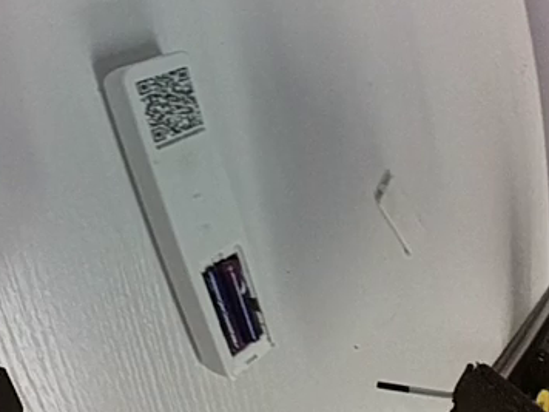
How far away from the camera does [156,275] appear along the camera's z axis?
23.1 centimetres

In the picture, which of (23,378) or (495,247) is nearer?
(23,378)

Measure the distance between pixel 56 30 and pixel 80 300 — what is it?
0.11 meters

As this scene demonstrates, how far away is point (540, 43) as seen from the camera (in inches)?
22.96

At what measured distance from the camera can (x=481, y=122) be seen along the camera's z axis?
0.46 metres

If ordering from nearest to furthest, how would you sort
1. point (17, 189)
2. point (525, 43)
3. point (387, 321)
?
point (17, 189) → point (387, 321) → point (525, 43)

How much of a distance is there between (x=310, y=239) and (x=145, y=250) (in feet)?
0.35

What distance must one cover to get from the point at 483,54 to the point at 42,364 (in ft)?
1.47

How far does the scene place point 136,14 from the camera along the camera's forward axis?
21.5 centimetres

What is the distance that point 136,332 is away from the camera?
22.5cm

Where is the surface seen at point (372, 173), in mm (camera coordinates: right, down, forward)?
(64, -20, 338)

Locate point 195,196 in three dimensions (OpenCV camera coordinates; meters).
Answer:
(-0.033, -0.004, 0.218)

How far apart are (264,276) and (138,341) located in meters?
0.08

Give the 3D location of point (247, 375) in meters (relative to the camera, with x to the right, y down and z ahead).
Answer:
(-0.013, 0.091, 0.272)

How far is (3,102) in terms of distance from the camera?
0.18 meters

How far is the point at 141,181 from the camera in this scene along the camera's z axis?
212 mm

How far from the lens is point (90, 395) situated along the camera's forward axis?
21.0cm

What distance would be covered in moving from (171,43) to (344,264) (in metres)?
0.17

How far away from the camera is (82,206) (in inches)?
8.04

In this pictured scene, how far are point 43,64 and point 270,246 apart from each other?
0.15 metres

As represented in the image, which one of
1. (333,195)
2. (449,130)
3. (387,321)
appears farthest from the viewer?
(449,130)

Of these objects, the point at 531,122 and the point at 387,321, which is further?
the point at 531,122

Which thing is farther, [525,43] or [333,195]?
[525,43]
